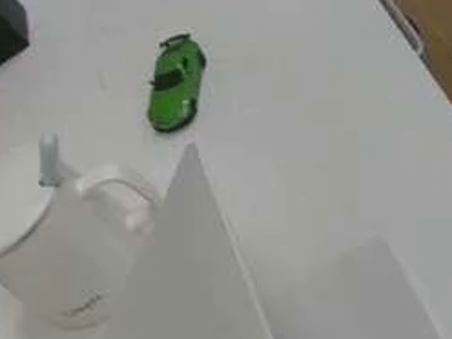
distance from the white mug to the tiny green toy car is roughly 17.4 centimetres
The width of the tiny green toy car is 3.7 centimetres.
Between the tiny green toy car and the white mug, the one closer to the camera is the white mug.
